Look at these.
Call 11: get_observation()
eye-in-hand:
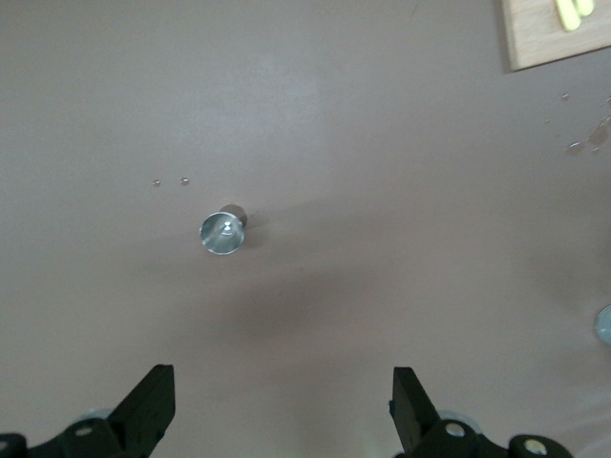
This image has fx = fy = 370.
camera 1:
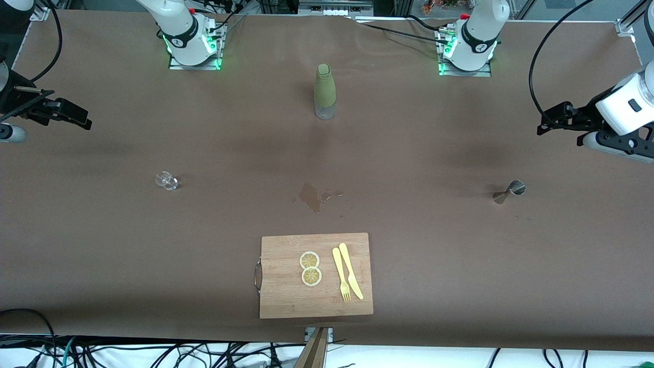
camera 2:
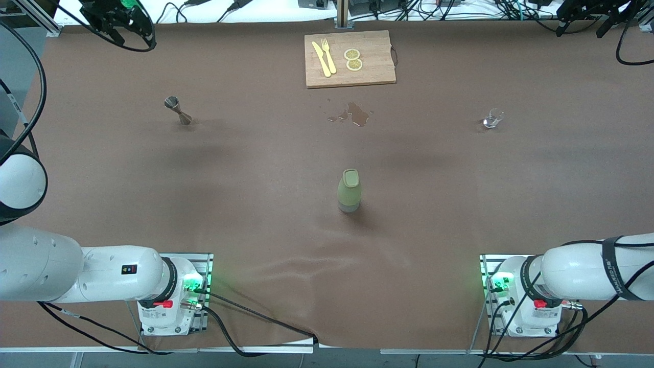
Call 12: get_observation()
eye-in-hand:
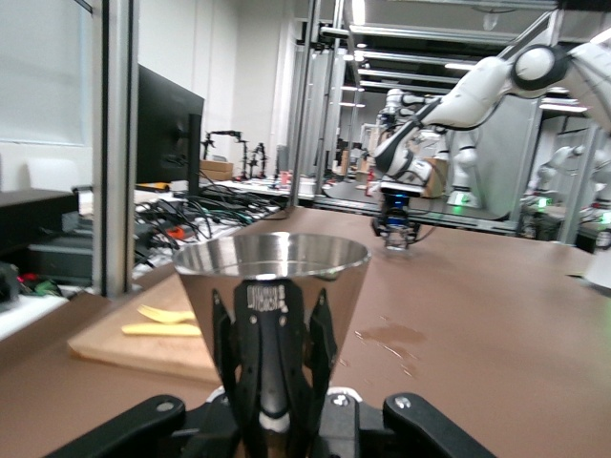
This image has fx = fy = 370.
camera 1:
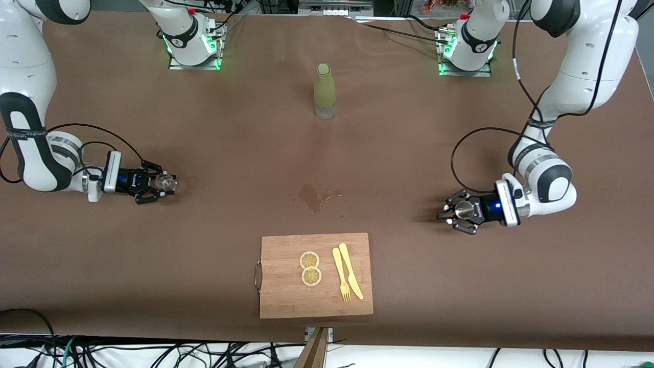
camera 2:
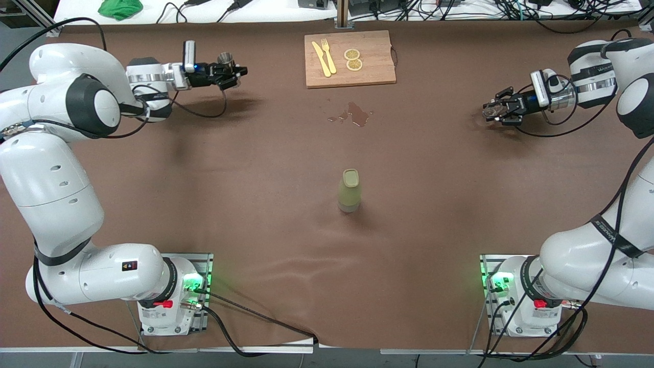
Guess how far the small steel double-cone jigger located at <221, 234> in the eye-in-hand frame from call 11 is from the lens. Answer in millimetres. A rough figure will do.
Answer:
411 mm.
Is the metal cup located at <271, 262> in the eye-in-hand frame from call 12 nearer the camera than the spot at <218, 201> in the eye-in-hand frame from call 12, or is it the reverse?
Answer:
The metal cup located at <271, 262> in the eye-in-hand frame from call 12.
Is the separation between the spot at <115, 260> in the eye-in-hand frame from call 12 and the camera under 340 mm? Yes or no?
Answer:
No.
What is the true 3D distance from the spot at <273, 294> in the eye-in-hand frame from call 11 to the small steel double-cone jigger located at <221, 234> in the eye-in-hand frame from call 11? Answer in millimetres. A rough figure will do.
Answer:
171 mm.
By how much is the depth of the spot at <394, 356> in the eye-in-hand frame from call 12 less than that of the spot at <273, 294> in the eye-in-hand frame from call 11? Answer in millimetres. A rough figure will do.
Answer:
79 mm.
